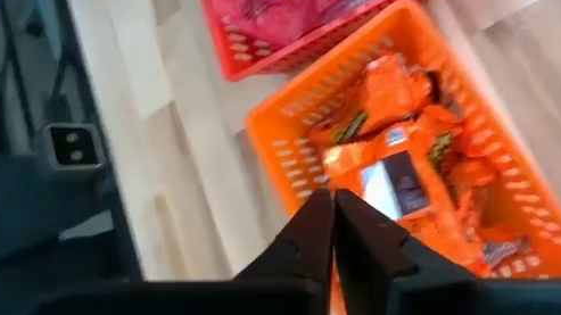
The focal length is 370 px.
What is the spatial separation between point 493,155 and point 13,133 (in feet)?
7.96

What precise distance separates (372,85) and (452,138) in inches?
1.92

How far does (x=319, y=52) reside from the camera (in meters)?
0.23

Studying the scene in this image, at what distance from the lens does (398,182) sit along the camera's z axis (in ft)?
0.57

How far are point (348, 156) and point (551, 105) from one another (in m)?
0.12

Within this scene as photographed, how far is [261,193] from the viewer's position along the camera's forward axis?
28.1cm

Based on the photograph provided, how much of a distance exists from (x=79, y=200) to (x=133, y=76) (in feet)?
0.46

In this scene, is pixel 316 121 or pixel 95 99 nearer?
pixel 316 121

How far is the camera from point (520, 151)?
0.15 metres

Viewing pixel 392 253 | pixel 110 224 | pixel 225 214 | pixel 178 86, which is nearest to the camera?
pixel 392 253

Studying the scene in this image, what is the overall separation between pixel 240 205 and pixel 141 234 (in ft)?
0.37

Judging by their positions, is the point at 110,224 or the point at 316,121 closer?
the point at 316,121

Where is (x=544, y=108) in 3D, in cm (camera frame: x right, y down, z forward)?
(14.4, -2.7, 19.1)

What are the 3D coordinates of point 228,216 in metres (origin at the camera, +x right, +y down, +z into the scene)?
(-0.041, 0.046, 0.295)

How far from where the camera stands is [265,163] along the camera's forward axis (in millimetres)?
213

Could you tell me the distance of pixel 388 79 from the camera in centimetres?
18.9

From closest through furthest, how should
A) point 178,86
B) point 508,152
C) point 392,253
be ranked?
point 392,253 < point 508,152 < point 178,86

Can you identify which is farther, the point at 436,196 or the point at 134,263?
the point at 134,263

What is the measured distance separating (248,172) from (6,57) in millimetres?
2429

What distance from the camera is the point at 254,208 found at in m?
0.28

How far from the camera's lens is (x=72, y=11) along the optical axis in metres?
0.40

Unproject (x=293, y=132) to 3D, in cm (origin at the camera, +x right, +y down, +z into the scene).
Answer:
(0.8, -1.6, 23.9)

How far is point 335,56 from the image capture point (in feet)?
0.63
